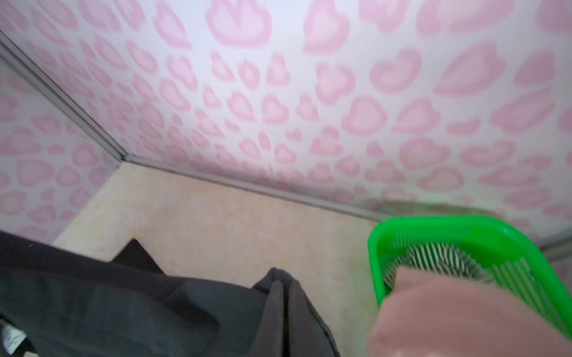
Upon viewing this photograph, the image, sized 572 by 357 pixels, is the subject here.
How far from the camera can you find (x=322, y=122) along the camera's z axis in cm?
35.9

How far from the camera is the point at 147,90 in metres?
0.441

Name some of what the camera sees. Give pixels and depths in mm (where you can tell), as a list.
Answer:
- shorts (464,315): 239 mm
- garment (124,303)
- basket (433,225): 367 mm

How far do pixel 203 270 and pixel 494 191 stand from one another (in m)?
0.595

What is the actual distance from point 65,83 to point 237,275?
24.93 inches

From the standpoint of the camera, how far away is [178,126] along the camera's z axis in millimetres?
508

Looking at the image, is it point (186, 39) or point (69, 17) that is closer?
point (186, 39)

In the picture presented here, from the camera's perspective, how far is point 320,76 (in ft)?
0.978

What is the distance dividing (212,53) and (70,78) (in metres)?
0.446

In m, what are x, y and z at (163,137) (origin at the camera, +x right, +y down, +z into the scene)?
(-0.342, -0.107, 0.569)

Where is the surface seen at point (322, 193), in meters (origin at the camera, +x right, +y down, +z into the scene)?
(0.100, 0.039, 0.531)

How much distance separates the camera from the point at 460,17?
206mm

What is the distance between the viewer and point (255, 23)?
27.3 centimetres

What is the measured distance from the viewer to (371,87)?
0.944ft

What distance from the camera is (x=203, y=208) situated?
1.806ft

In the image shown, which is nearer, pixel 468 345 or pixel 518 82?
pixel 468 345

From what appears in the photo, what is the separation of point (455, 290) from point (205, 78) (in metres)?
0.501

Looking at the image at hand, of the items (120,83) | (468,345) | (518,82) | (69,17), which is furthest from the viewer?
(120,83)
